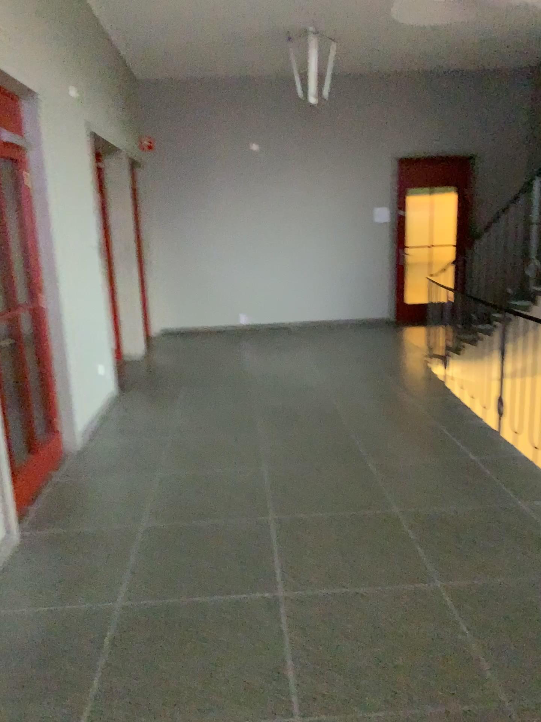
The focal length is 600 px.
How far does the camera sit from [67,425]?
13.5ft

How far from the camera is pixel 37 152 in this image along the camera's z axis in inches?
147

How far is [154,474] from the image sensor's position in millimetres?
3859

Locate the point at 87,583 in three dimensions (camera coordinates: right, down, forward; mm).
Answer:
(-813, 1030, 2670)

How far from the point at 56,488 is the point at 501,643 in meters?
2.62

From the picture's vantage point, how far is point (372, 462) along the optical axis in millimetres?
3934

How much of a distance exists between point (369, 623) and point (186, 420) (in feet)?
9.15

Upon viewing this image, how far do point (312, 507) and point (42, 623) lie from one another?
150cm

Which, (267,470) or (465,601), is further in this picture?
(267,470)

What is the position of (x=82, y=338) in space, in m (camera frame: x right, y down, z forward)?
(-1.46, -0.11, 4.64)

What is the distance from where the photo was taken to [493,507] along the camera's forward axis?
327cm

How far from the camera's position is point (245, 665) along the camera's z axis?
85.0 inches

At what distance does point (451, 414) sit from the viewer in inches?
188

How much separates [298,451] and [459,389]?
162 cm

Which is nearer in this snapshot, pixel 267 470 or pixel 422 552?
pixel 422 552

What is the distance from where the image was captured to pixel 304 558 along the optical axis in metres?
2.84

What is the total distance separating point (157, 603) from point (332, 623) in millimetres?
737

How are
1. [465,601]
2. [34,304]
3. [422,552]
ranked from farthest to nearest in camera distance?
[34,304] → [422,552] → [465,601]

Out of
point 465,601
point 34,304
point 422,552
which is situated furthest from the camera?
point 34,304

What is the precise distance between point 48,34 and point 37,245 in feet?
4.82

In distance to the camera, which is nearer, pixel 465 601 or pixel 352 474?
pixel 465 601

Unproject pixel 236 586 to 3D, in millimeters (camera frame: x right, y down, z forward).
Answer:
(-144, 1027, 2631)

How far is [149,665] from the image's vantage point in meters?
2.17
